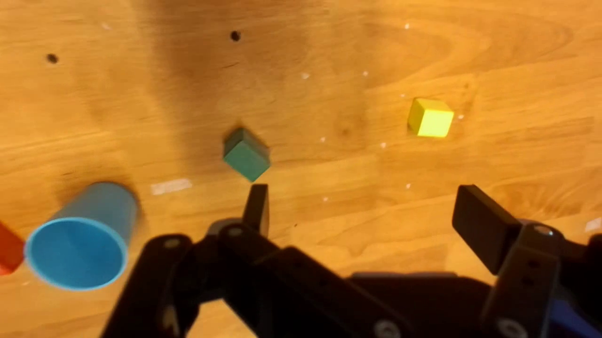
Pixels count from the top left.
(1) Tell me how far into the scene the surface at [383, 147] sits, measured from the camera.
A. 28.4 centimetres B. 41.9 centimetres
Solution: B. 41.9 centimetres
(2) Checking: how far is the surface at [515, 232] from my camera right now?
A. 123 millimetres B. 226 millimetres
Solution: A. 123 millimetres
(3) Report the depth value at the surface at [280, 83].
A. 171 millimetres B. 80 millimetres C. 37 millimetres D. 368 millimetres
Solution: D. 368 millimetres
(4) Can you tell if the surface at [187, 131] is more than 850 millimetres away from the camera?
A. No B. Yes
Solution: A. No
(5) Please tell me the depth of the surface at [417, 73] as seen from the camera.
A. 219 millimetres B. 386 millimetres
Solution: B. 386 millimetres
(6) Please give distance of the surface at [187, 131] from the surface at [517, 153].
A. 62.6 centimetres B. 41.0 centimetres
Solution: B. 41.0 centimetres
